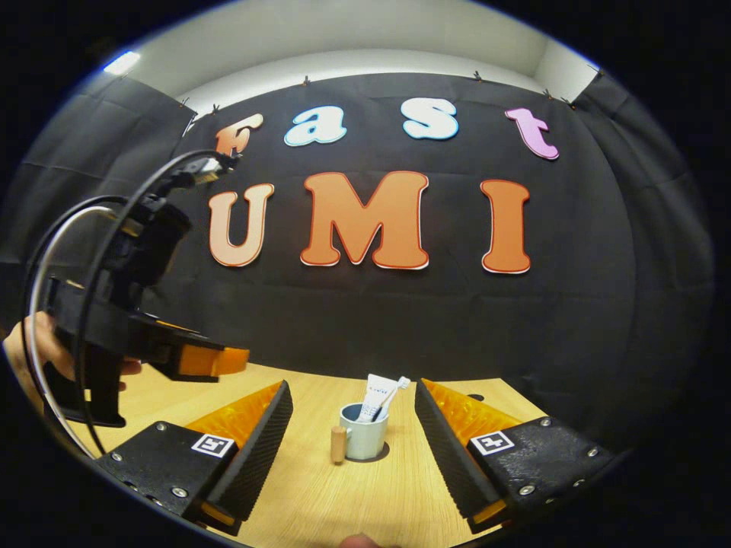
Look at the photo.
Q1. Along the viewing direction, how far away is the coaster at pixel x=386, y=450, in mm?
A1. It's roughly 325 millimeters from the lens.

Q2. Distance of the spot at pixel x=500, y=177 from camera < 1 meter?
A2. Yes

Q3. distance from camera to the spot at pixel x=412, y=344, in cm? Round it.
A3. Roughly 64 centimeters.

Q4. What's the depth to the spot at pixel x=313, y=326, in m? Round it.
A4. 0.68 meters.

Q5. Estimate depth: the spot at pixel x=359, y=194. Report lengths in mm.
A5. Roughly 633 millimeters from the viewpoint.

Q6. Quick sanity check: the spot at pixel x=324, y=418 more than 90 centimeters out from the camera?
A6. No

